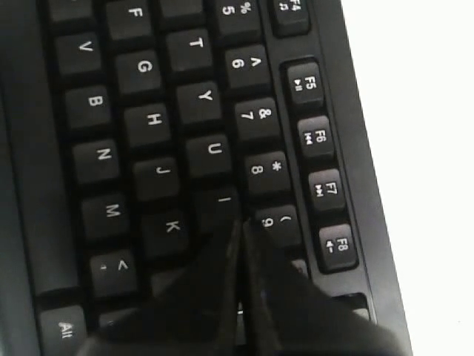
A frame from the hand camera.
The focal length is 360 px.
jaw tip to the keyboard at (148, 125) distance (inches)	2.3
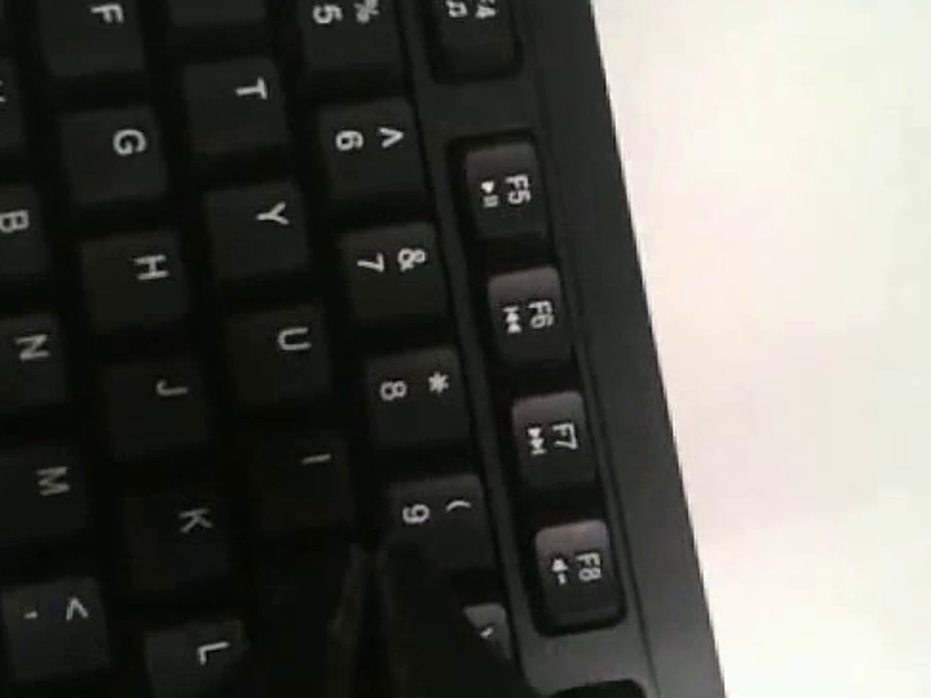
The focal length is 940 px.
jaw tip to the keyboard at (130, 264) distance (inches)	2.6
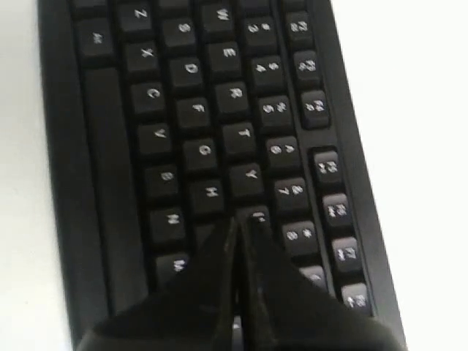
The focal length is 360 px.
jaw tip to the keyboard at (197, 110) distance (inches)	3.0
